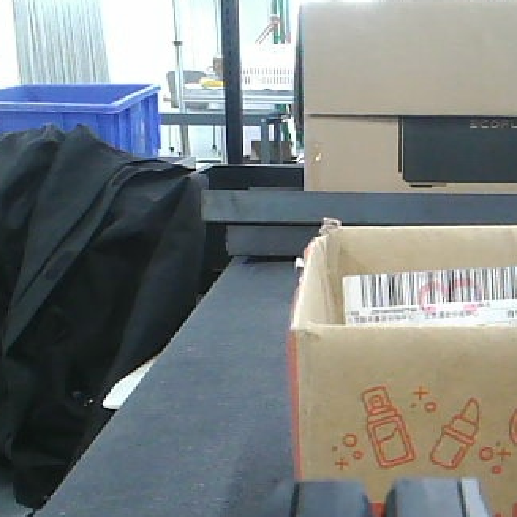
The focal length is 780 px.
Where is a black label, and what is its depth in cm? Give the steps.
Pixel: (506, 154)
Opposite edges: (505, 117), (505, 182)
Size in the image = 182 - 117 = 65 px
Physical size: about 7.4 cm
Depth = focal length * physical size / size in the image = 780 * 7.4 / 65 = 88.8 cm
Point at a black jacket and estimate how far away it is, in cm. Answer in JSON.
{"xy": [18, 296], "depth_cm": 102.4}
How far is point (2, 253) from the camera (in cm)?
104.0
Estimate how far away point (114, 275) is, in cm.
106.3
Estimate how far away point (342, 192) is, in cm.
92.9
